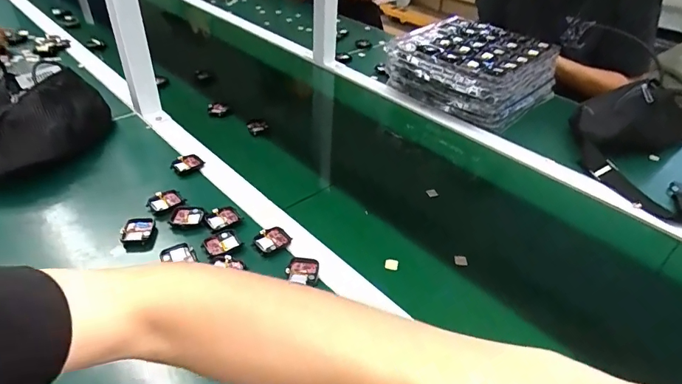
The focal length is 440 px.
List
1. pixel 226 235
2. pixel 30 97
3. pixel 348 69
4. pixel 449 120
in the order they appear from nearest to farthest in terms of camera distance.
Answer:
pixel 226 235 → pixel 30 97 → pixel 449 120 → pixel 348 69

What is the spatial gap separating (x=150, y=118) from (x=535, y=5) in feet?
3.423

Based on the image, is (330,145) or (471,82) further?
(330,145)

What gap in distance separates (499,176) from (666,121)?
301 millimetres

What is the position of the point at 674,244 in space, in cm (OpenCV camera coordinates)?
(46.6, 7.4, 60.9)

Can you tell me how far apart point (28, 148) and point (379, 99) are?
2.239 feet

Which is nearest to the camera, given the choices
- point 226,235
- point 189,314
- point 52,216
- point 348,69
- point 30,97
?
point 189,314

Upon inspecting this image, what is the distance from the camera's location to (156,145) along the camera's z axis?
75.0cm

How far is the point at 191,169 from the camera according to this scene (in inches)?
27.53

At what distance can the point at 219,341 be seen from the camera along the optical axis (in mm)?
261

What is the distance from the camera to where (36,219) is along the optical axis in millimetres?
633

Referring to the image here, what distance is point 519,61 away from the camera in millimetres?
853

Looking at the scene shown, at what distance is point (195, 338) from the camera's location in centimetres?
26.8

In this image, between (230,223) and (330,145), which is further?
(330,145)

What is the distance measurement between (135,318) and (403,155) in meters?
0.849

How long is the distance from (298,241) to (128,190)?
0.955 feet

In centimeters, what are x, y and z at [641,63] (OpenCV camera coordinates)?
(76.5, -32.6, 110.8)

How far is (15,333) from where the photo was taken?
0.225 metres

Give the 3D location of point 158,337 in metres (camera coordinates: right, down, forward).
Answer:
(-0.113, 0.090, 0.269)

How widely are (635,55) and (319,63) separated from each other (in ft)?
2.634

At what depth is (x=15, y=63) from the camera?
43.85 inches

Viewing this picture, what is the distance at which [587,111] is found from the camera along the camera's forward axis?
788 millimetres

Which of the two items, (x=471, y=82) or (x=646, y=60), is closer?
(x=471, y=82)
